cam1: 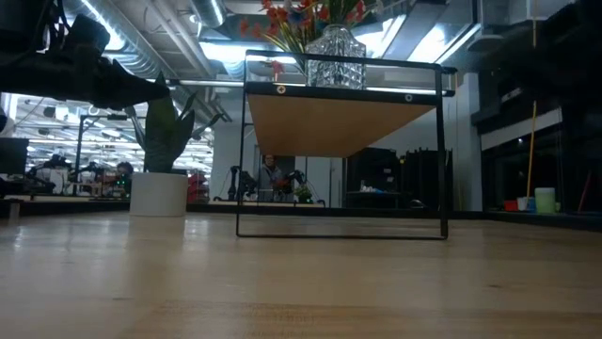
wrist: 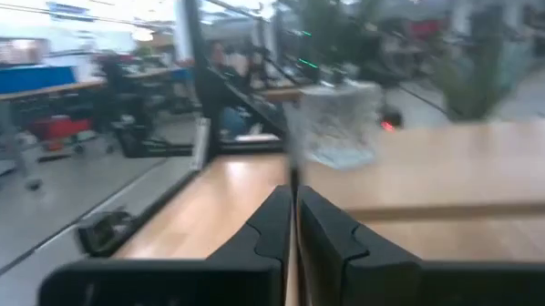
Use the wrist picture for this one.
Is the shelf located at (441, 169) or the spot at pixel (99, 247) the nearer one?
The shelf located at (441, 169).
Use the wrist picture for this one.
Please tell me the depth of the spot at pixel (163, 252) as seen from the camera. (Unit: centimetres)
Around 42.3 cm.
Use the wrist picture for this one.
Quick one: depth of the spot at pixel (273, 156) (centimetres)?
Around 77.5 cm.
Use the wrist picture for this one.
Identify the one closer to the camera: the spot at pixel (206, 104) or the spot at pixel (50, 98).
The spot at pixel (206, 104).
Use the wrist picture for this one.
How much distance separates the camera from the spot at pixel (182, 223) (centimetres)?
Around 49.6 cm.
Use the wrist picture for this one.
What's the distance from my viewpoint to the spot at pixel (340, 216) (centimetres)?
Around 8.1 cm.
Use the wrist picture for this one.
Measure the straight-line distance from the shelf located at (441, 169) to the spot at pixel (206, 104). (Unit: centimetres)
Around 63.1 cm.
